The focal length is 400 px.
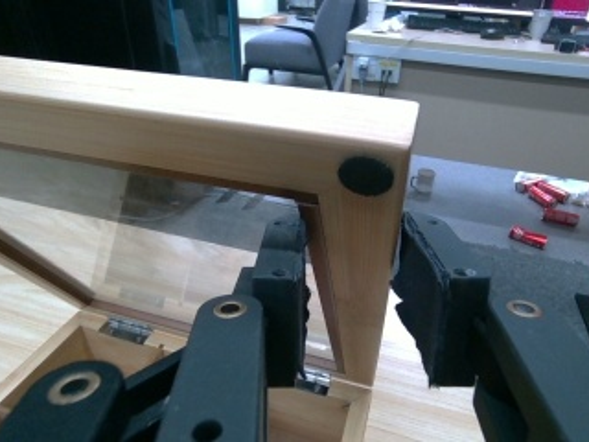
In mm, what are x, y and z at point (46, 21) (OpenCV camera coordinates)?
(-758, -615, 1276)

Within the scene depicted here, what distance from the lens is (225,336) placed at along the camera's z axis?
6.3cm

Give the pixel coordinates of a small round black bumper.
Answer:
(367,174)

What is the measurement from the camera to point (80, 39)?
4.239 ft

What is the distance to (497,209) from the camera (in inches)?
72.00

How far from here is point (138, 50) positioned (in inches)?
51.36

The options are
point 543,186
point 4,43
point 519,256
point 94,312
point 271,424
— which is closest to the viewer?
point 271,424

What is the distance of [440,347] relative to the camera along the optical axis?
76 mm

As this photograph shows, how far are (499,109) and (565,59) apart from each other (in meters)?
0.239

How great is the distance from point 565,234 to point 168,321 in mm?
1852

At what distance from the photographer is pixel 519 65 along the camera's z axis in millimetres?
1247

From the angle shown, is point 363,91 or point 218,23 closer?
point 363,91

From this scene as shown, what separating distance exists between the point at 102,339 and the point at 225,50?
1.963 metres

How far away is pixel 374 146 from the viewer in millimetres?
73

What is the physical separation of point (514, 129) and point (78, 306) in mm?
1474

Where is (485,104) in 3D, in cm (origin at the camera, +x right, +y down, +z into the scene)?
(67.3, -41.3, 136.3)

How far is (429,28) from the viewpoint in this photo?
150.1 cm

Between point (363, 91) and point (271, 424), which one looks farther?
point (363, 91)
